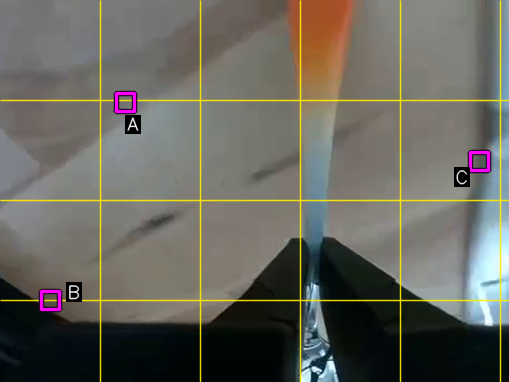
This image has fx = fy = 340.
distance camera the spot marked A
4.0 in.
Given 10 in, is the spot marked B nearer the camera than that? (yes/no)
Yes.
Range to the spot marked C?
4.1 in.
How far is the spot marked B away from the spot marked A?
4.4 in.
